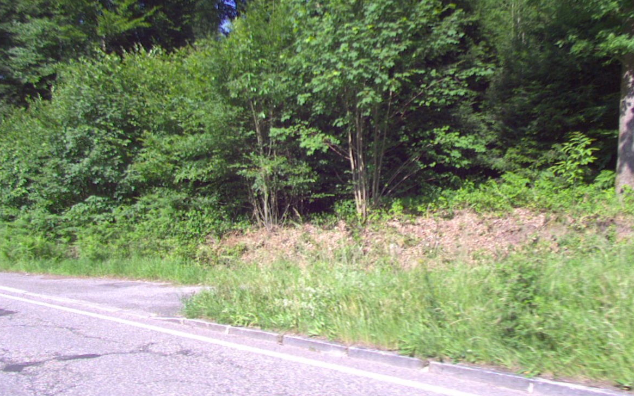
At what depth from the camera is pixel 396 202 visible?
14.7m

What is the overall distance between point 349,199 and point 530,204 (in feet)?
17.2

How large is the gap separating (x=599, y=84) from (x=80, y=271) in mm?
15133

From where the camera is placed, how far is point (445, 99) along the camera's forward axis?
14339 millimetres

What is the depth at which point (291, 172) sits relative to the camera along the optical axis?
1614cm

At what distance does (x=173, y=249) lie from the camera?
16304mm

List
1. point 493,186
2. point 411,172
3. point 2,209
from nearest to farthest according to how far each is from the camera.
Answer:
point 493,186, point 411,172, point 2,209

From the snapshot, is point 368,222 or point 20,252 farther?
point 20,252

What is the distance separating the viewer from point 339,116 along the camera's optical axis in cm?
1518

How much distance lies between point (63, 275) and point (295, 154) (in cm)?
774

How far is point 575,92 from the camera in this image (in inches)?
588

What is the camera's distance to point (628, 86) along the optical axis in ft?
47.4

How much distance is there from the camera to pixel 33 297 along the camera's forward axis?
1123 centimetres

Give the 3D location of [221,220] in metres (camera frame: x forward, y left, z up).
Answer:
(17.83, 3.14, -0.73)

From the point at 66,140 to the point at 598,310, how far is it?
1722cm

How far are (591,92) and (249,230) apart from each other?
10158mm

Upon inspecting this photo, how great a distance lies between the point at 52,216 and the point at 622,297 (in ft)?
65.4

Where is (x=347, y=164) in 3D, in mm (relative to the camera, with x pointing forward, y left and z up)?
(16722, -928, 1006)

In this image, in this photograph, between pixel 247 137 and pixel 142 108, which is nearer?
pixel 247 137

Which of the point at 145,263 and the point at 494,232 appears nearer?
the point at 494,232

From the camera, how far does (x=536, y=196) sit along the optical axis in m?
13.2

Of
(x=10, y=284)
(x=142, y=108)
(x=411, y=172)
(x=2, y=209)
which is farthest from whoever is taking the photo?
(x=2, y=209)

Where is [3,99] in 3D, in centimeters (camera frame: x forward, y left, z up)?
(2730, 1580, 484)
